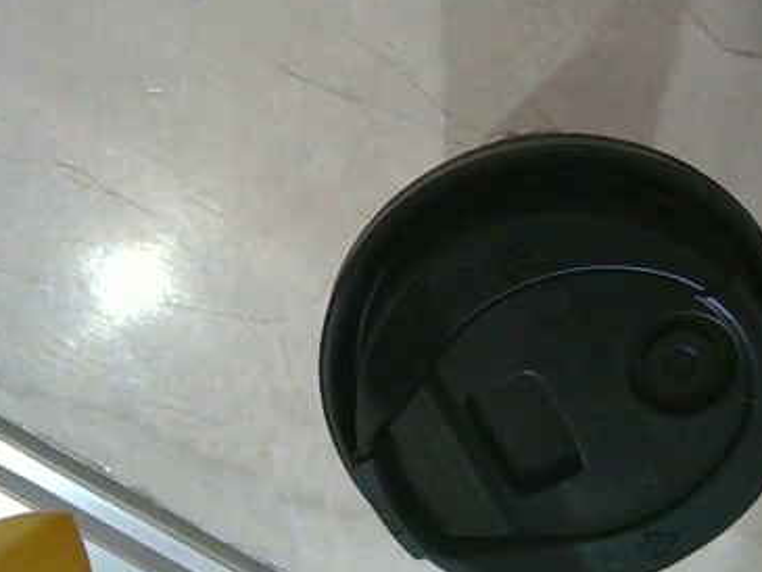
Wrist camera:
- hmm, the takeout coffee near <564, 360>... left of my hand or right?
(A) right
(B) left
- A
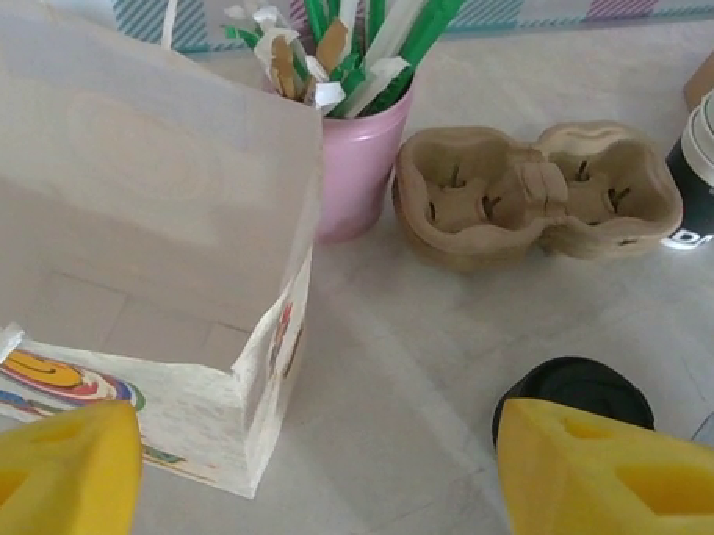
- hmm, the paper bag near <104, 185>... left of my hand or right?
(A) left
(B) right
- A
